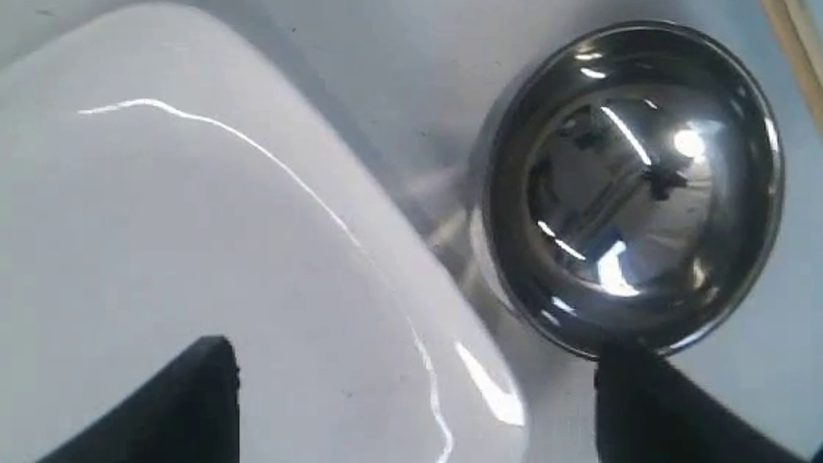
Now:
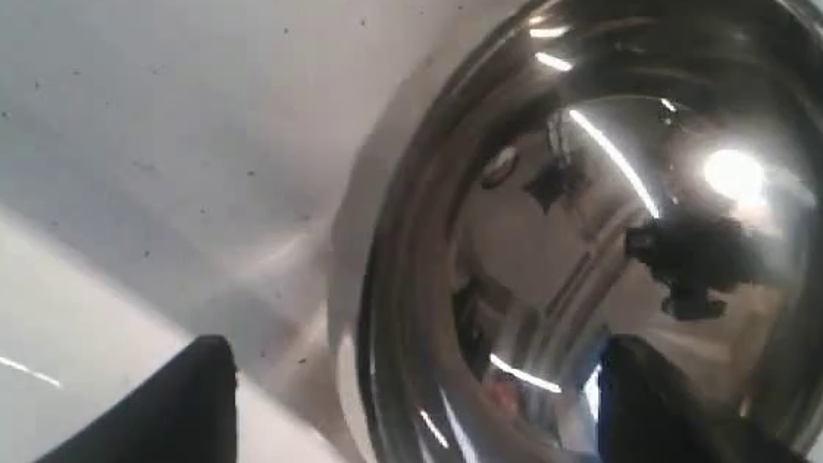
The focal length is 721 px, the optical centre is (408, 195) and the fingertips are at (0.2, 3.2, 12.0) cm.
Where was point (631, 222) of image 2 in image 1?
[635, 170]
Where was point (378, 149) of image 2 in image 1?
[490, 123]
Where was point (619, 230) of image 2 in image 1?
[629, 172]
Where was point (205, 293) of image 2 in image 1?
[398, 193]
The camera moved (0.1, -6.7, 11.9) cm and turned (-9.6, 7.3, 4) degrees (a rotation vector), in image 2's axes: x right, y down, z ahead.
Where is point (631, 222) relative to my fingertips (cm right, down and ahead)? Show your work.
Match in image 1: (635, 170)
Lens distortion: small
Without the rotation = (635, 170) rotated by (9.6, -7.3, -4) degrees = (535, 37)
Shift in y = 37 − 222 = -185 px
Pixels from centre = 37 − 195 = -158 px
Depth = (focal length × move down − pixels from centre × move ahead) ÷ shift = (721 × (-6.7) − (-158) × 11.9) ÷ (-185) = (-4830.7 − (-1880.2)) ÷ (-185) = -2950.5 ÷ (-185) = 15.9 cm
Right of the camera = (x − centre x) × depth ÷ focal length = (631 − 408) × 15.9 ÷ 721 = 4.9 cm
Down from the camera = (y − centre y) × depth ÷ focal length = (222 − 195) × 15.9 ÷ 721 = 0.6 cm
From the fingertips = (right, down, depth) − fingertips = (4.9, 0.6, 15.9) − (0.2, 3.2, 12.0) = (4.7, -2.6, 3.9) cm
Would the fingertips close on that exact spot? no
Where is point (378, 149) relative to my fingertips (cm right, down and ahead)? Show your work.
Match in image 1: (490, 123)
Lens distortion: small
Without the rotation = (490, 123) rotated by (9.6, -7.3, -4) degrees = (389, -4)
Shift in y = -4 − 149 = -153 px
Pixels from centre = -4 − 195 = -199 px
Depth = (focal length × move down − pixels from centre × move ahead) ÷ shift = (721 × (-6.7) − (-199) × 11.9) ÷ (-153) = (-4830.7 − (-2368.1)) ÷ (-153) = -2462.6 ÷ (-153) = 16.1 cm
Right of the camera = (x − centre x) × depth ÷ focal length = (378 − 408) × 16.1 ÷ 721 = -0.7 cm
Down from the camera = (y − centre y) × depth ÷ focal length = (149 − 195) × 16.1 ÷ 721 = -1.0 cm
From the fingertips = (right, down, depth) − fingertips = (-0.7, -1.0, 16.1) − (0.2, 3.2, 12.0) = (-0.9, -4.2, 4.1) cm
Would the fingertips close on that exact spot? no
